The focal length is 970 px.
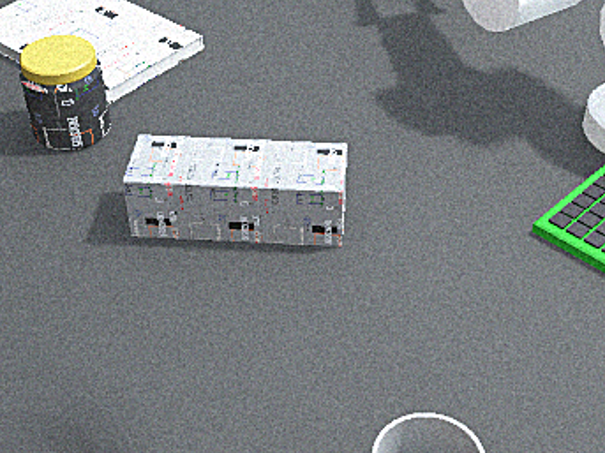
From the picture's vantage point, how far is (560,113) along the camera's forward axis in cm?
104.6

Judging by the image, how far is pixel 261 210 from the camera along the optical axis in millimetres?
871

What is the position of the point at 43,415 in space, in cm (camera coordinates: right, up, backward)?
(-19.6, -14.3, -74.1)

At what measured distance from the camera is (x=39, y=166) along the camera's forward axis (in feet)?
3.233

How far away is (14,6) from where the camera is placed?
1.191m

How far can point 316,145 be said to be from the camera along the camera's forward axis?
89.8 centimetres

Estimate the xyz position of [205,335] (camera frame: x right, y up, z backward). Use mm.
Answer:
(-81, -91, -814)

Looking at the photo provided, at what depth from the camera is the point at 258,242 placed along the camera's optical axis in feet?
2.944

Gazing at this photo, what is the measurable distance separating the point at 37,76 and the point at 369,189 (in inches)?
13.36

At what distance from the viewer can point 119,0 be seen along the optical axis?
1200 mm

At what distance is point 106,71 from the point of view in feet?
3.551

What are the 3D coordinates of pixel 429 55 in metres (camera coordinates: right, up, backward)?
(0.149, 0.201, -1.135)

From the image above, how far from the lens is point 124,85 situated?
107.5 cm
